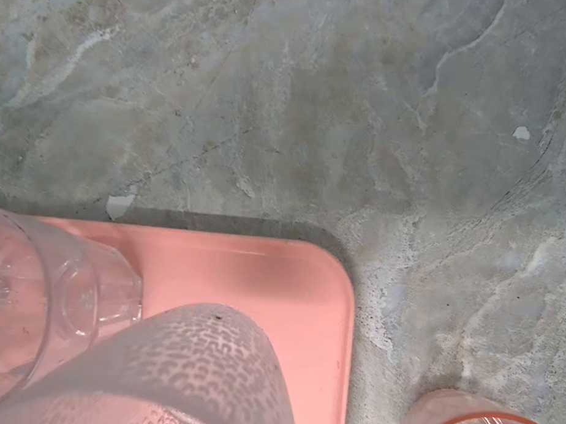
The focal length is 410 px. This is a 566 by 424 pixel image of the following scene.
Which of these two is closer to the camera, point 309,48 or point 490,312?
point 490,312

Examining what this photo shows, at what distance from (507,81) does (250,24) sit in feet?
0.537

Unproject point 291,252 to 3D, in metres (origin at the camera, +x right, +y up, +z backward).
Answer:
(0.006, -0.024, -0.249)

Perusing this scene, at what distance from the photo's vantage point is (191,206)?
0.270 meters

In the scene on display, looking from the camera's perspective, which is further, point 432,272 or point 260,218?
point 260,218

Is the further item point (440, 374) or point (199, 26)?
point (199, 26)

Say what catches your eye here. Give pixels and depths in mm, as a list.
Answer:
- tray (252,277): 251 mm

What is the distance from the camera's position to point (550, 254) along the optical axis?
233 millimetres

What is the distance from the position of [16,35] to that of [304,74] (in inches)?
8.22

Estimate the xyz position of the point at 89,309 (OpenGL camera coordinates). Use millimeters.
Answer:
(-96, -46, -202)

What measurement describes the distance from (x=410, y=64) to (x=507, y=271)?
0.428ft

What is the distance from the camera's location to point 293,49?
27.7cm

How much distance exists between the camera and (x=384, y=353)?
0.236 meters

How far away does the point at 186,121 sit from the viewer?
0.279 meters

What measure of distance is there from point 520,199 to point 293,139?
5.45 inches

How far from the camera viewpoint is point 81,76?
0.296 m

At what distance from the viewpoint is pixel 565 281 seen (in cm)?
22.9

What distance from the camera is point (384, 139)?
258 millimetres
